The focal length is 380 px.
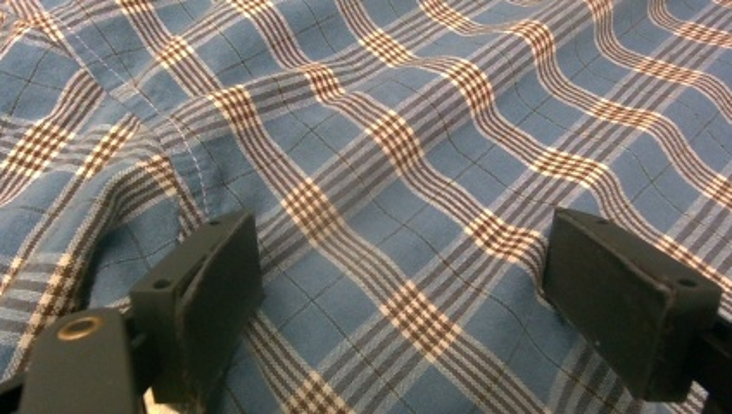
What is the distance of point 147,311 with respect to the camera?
65 mm

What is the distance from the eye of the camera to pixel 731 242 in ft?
0.430
